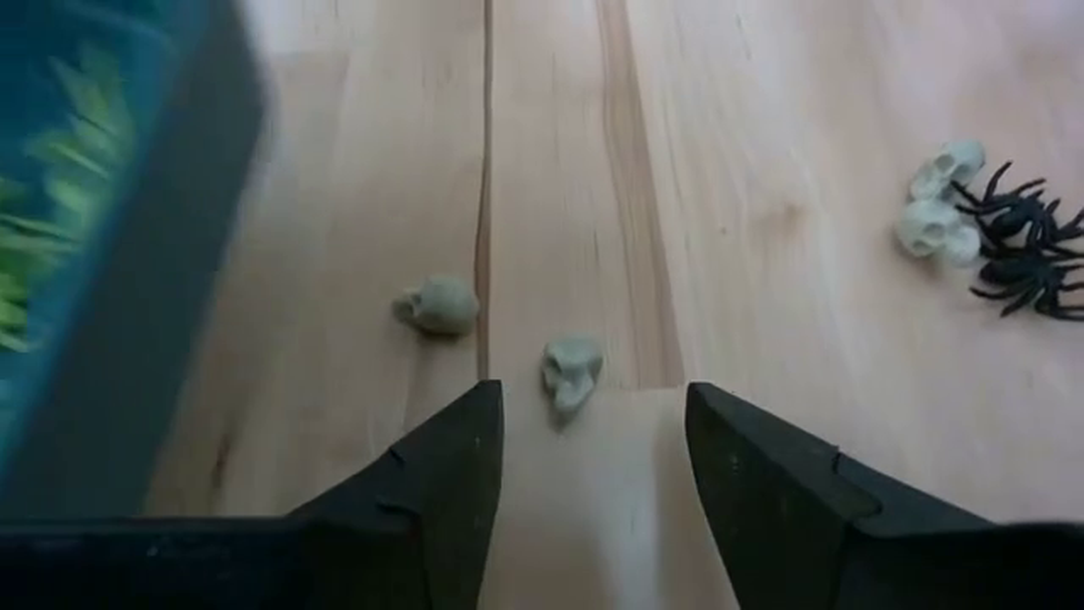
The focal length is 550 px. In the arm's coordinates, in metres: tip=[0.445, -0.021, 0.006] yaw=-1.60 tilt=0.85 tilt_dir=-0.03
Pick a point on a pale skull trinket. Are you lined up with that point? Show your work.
Pale skull trinket: pixel (573, 373)
Spot straight below the gripper: (594, 419)
Gap right in the image: about -0.004 m
Gap up in the image: about 0.009 m
Image right, in the arm's axes = (cos(yaw), sin(yaw)) = (cos(-1.60), sin(-1.60)) = (-0.029, -1.000)
Image up, in the arm's axes = (-sin(yaw), cos(yaw)) = (1.000, -0.029)
Move = gap right * image right + gap up * image up = -0.004 * (-0.029, -1.000) + 0.009 * (1.000, -0.029) = (0.009, 0.004) m
New position = tip + move = (0.445, -0.021) + (0.009, 0.004) = (0.454, -0.017) m
Length of the move = sqrt(0.009^2 + 0.004^2) = 0.010 m
Lined up (within 0.02 m)? 0.010 < 0.02, so yes
